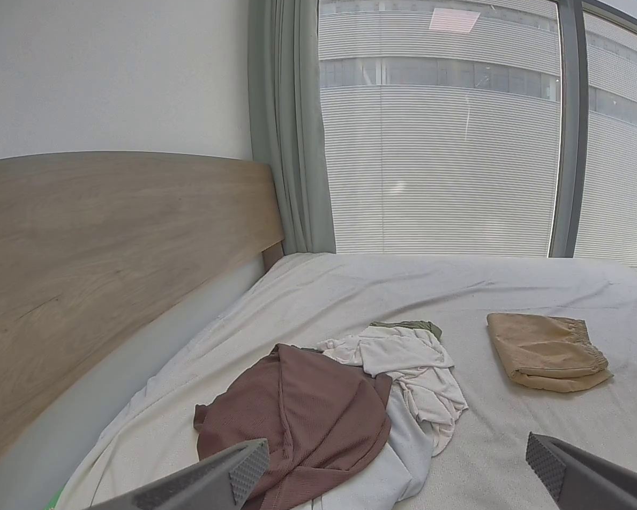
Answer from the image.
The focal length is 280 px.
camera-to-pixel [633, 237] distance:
3.3 feet
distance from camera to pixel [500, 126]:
4.1 feet
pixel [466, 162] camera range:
4.4 feet
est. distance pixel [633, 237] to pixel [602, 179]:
1.5 feet
